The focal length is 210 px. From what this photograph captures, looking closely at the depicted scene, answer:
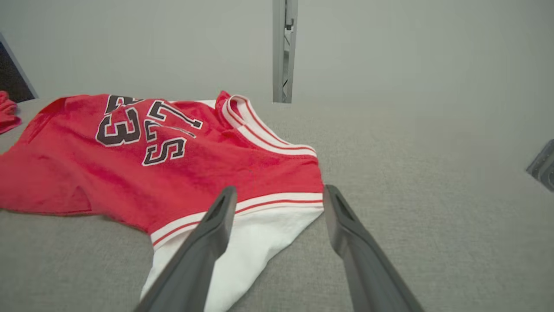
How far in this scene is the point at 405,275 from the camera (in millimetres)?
162

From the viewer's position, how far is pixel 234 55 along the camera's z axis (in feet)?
2.15

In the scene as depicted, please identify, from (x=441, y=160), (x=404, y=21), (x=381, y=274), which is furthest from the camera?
(x=404, y=21)

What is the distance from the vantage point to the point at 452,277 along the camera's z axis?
0.526ft

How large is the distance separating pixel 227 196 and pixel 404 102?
0.74 meters

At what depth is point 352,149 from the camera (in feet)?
0.98

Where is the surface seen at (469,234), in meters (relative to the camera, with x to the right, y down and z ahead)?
(0.180, 0.074, 0.191)

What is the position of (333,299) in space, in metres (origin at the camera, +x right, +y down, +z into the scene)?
(0.041, 0.103, 0.150)

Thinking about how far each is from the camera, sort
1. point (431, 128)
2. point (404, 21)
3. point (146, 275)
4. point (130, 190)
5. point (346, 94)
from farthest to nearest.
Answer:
point (346, 94)
point (404, 21)
point (431, 128)
point (130, 190)
point (146, 275)

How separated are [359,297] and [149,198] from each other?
0.643 ft

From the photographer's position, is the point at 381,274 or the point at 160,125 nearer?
the point at 381,274

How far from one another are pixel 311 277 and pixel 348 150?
184 mm

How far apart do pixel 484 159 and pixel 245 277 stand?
0.37 m

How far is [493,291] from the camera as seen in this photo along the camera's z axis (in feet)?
0.49

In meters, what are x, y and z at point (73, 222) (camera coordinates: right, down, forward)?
(-0.189, 0.063, 0.192)

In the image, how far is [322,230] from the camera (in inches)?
7.52

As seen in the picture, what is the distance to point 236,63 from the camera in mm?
668

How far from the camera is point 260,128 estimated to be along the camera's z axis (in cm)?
29.1

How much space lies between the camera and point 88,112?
0.950 ft

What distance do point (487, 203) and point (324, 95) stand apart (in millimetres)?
545

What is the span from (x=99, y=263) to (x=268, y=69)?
2.070 ft

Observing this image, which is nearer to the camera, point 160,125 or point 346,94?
point 160,125
